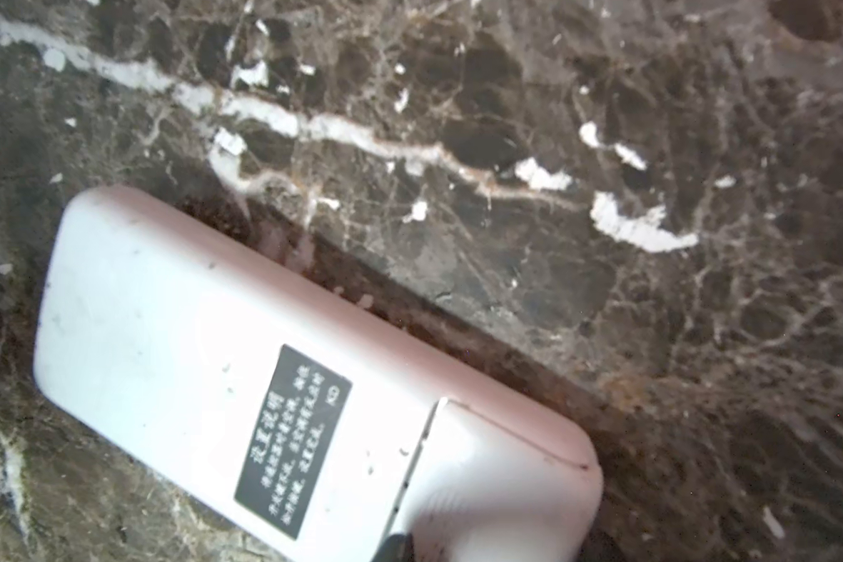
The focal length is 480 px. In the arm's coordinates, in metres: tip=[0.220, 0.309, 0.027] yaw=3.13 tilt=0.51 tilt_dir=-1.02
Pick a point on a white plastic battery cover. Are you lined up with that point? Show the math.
White plastic battery cover: at (173, 319)
Going straight down, the gripper lands at: (488, 559)
Gap right in the picture: about -0.069 m
Gap up in the picture: about 0.042 m
Picture right, in the arm's axes = (cos(yaw), sin(yaw)) = (cos(3.13), sin(3.13)) = (-1.000, 0.012)
Picture up, in the arm's axes = (-sin(yaw), cos(yaw)) = (-0.012, -1.000)
Move = gap right * picture right + gap up * picture up = -0.069 * (-1.000, 0.012) + 0.042 * (-0.012, -1.000) = (0.068, -0.043) m
Goal = tip + move = (0.220, 0.309) + (0.068, -0.043) = (0.288, 0.266) m
Distance to move = sqrt(0.068^2 + (-0.043)^2) = 0.080 m
Lined up (within 0.02 m)? 0.080 >= 0.02, so no
